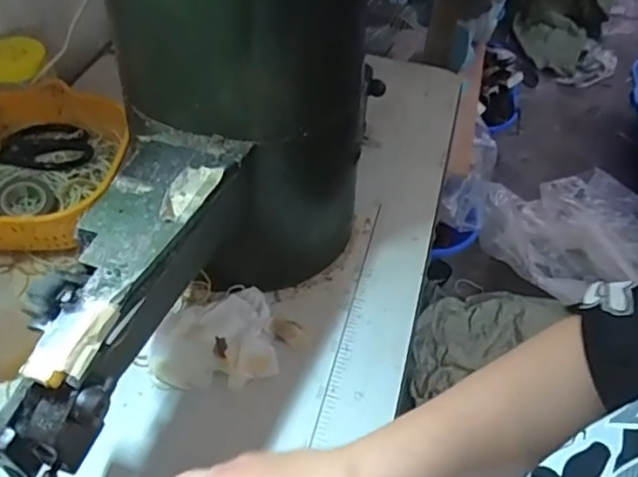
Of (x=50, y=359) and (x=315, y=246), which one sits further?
(x=315, y=246)

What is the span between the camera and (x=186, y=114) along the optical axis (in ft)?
1.430

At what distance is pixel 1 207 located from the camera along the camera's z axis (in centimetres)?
54.8

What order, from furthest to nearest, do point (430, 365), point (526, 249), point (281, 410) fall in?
point (526, 249) → point (430, 365) → point (281, 410)

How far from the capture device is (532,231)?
159.7 centimetres

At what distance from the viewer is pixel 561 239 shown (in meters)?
1.582

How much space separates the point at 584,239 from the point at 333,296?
1.218 m

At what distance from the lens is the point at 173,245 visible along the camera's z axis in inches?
14.89

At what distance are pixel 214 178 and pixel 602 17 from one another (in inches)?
87.75

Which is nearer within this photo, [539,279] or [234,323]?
[234,323]

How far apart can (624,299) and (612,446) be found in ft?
0.482

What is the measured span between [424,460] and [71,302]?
22.7cm

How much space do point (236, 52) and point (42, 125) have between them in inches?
14.48

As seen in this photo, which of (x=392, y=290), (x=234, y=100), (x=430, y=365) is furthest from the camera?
(x=430, y=365)

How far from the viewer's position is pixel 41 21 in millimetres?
742

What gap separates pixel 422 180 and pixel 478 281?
944 millimetres

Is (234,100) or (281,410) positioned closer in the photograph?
(234,100)

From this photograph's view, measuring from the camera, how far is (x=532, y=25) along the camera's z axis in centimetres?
216.4

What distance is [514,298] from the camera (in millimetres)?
1491

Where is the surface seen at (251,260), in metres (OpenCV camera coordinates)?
(-0.067, 0.022, 0.569)

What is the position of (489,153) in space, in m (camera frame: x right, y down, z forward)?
(0.432, -0.215, 1.462)

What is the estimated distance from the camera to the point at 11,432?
31.0 cm

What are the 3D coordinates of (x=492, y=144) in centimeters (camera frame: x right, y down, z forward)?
(42.8, -23.4, 142.6)
